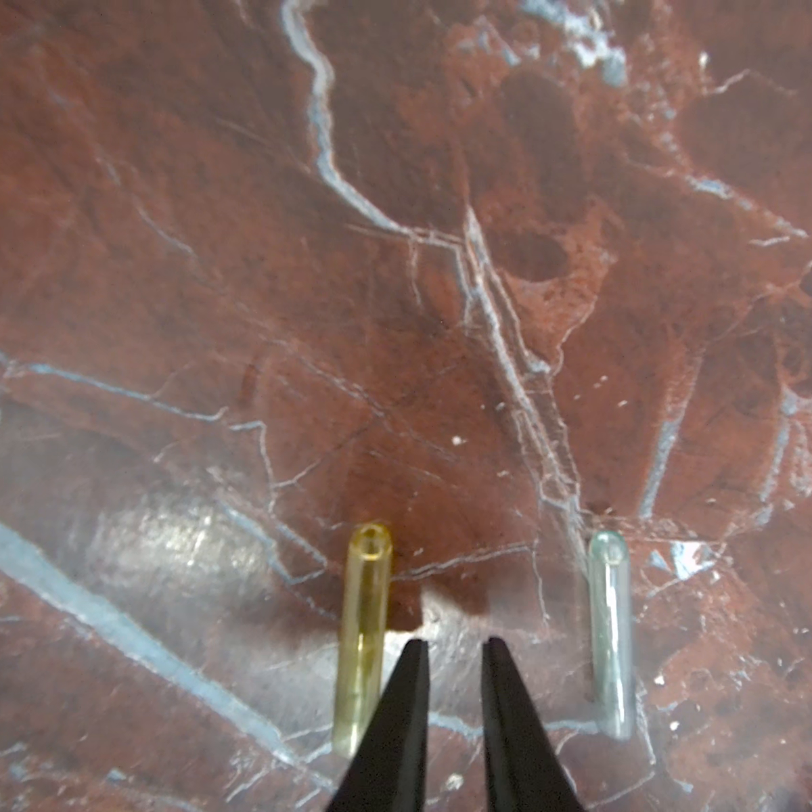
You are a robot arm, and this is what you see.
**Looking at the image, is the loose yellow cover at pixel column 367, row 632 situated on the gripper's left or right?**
With the gripper as reference, the loose yellow cover at pixel column 367, row 632 sits to the left.

